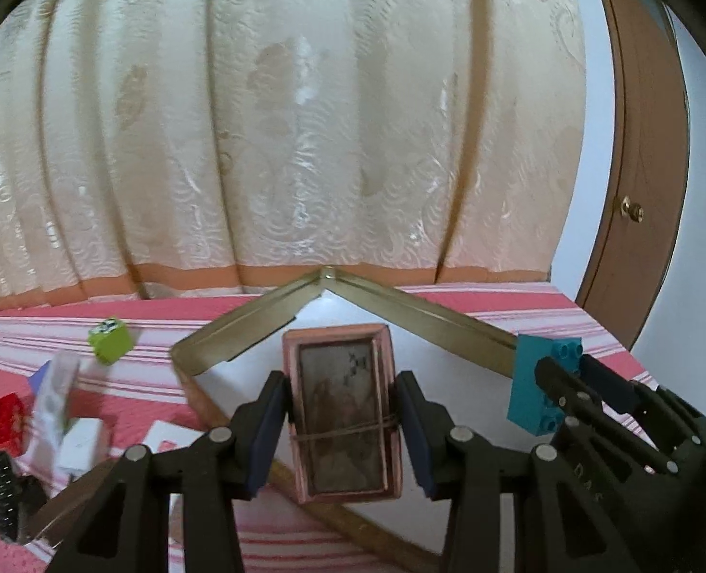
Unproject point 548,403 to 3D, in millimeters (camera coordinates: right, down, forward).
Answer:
(121, 69, 140)

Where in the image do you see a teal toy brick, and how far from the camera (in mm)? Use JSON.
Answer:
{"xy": [530, 384], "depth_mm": 158}

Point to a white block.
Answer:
(83, 444)

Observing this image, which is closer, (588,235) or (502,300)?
(502,300)

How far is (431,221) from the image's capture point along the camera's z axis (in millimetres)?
367

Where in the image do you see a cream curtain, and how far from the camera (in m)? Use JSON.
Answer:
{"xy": [253, 144], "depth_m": 0.283}

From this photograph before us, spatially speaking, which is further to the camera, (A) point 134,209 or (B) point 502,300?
(B) point 502,300

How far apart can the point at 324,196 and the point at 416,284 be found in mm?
182

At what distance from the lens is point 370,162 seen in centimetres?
33.3

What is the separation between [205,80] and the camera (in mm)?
222

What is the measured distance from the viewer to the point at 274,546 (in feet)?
0.376

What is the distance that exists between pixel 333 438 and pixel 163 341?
0.834 ft

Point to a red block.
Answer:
[10,420]

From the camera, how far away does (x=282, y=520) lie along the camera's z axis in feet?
0.431

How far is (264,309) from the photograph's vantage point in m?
0.267

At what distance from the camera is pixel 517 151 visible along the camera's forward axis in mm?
328

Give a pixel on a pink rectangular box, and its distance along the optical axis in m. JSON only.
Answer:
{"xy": [342, 411], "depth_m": 0.102}

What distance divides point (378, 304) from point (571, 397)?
0.223m

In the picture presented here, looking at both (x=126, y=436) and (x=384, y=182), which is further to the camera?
(x=384, y=182)

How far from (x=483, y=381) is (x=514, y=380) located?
0.230 feet

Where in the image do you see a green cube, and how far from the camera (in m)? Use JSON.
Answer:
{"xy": [109, 341], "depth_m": 0.214}

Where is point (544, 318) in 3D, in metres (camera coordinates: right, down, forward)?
(0.281, 0.043, 0.365)

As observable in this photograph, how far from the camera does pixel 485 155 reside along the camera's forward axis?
313mm
